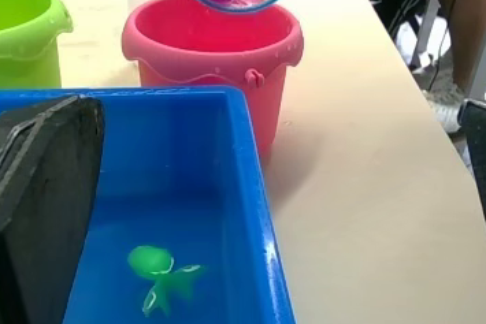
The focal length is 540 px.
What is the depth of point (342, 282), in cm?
27.3
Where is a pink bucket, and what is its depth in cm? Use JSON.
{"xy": [173, 54], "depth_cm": 29.9}
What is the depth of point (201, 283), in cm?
24.9
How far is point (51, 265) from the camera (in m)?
0.071
